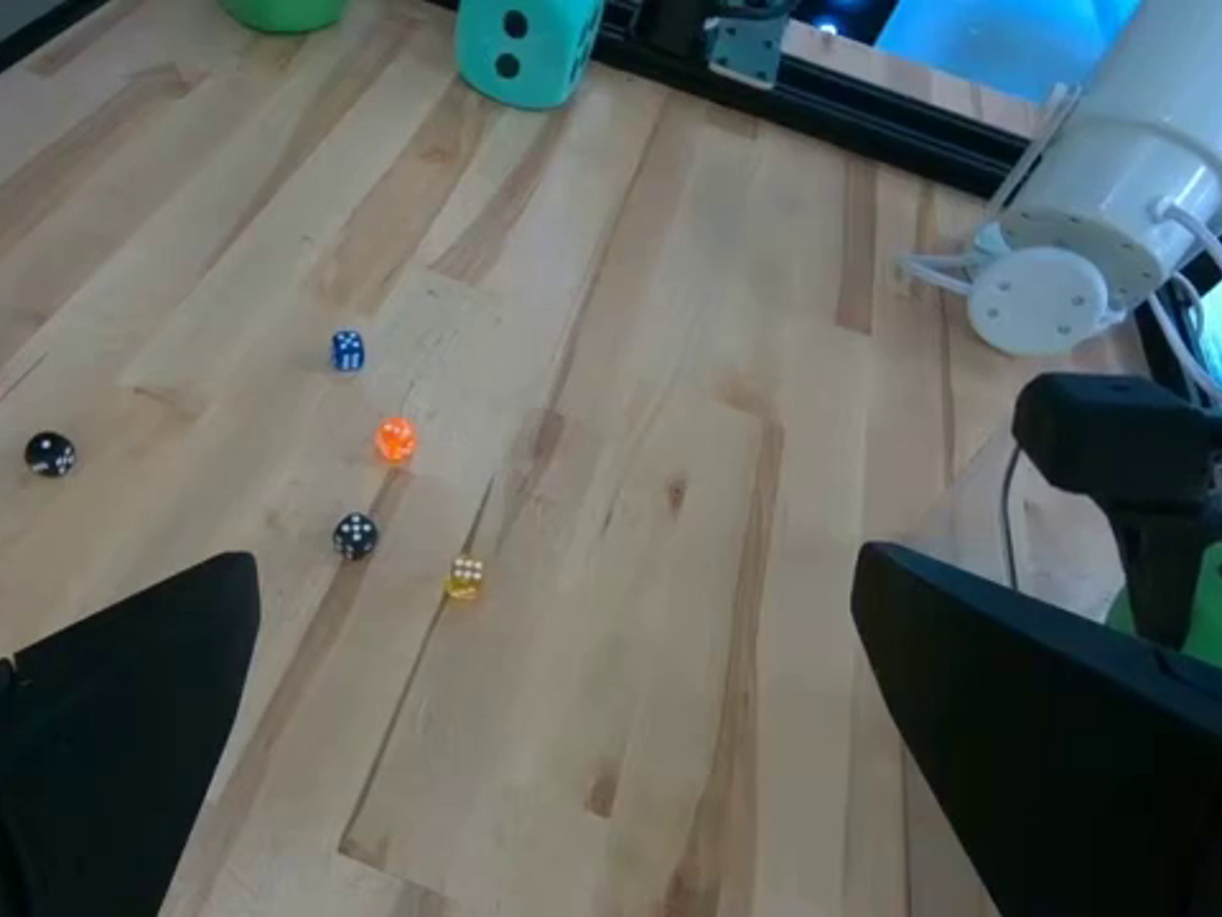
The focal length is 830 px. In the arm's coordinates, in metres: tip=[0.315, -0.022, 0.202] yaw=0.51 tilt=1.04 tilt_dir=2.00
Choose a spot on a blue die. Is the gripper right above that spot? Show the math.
Blue die: at (344, 342)
Where the gripper would land: (430, 906)
Gap right in the image ≈ -0.056 m
Gap up in the image ≈ 0.233 m
Image right, in the arm's axes = (cos(yaw), sin(yaw)) = (cos(0.51), sin(0.51)) = (0.873, 0.488)
Image up, in the arm's axes = (-sin(yaw), cos(yaw)) = (-0.488, 0.873)
Move = gap right × image right + gap up × image up = -0.056 × (0.873, 0.488) + 0.233 × (-0.488, 0.873) = (-0.163, 0.176) m
Target = tip + move = (0.315, -0.022) + (-0.163, 0.176) = (0.152, 0.154) m
Distance to move = √((-0.163)² + 0.176²) = 0.240 m
Lined up (within 0.02 m)? 0.240 ≥ 0.02, so no
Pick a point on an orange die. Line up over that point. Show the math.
Orange die: at (395, 434)
Where the gripper would land: (430, 906)
Gap right in the image ≈ -0.028 m
Gap up in the image ≈ 0.184 m
Image right, in the arm's axes = (cos(yaw), sin(yaw)) = (cos(0.51), sin(0.51)) = (0.873, 0.488)
Image up, in the arm's axes = (-sin(yaw), cos(yaw)) = (-0.488, 0.873)
Move = gap right × image right + gap up × image up = -0.028 × (0.873, 0.488) + 0.184 × (-0.488, 0.873) = (-0.114, 0.147) m
Target = tip + move = (0.315, -0.022) + (-0.114, 0.147) = (0.201, 0.125) m
Distance to move = √((-0.114)² + 0.147²) = 0.186 m
Already lined up (within 0.02 m)? 0.186 ≥ 0.02, so no
